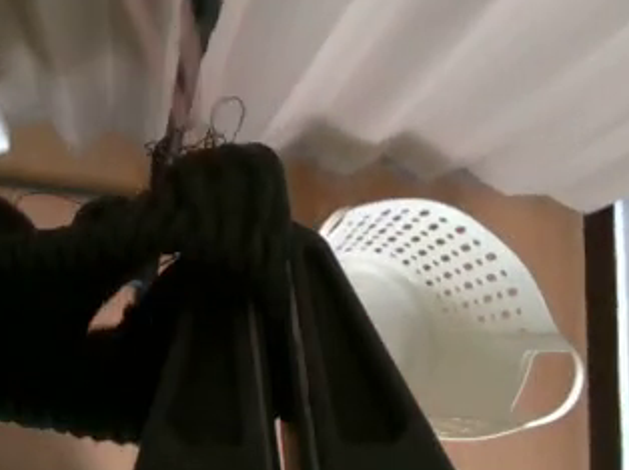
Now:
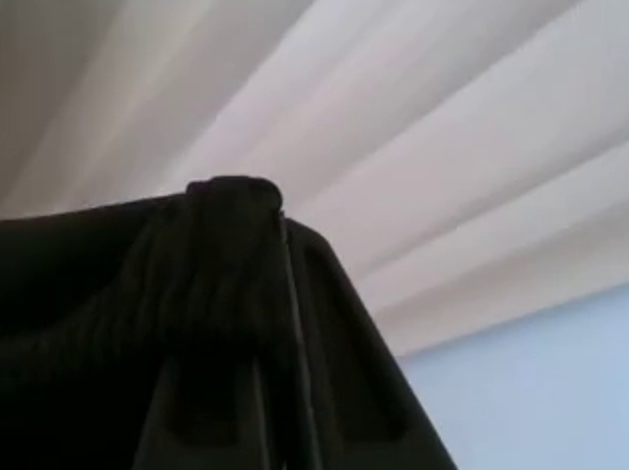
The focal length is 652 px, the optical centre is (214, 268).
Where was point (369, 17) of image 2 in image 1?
out of view
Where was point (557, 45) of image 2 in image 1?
out of view
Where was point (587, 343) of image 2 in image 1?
out of view
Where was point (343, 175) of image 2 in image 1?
out of view
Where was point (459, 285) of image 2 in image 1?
out of view
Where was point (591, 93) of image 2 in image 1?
out of view
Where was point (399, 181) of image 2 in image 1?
out of view
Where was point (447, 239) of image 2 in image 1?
out of view
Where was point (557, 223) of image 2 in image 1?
out of view
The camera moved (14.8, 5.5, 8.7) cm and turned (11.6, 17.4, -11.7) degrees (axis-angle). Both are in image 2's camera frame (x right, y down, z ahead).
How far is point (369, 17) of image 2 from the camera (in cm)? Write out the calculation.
Match in image 1: out of view, so can't triangulate
Depth by eye ≈ 58.5 cm
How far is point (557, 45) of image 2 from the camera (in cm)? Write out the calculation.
Match in image 1: out of view, so can't triangulate
Depth by eye ≈ 57.9 cm
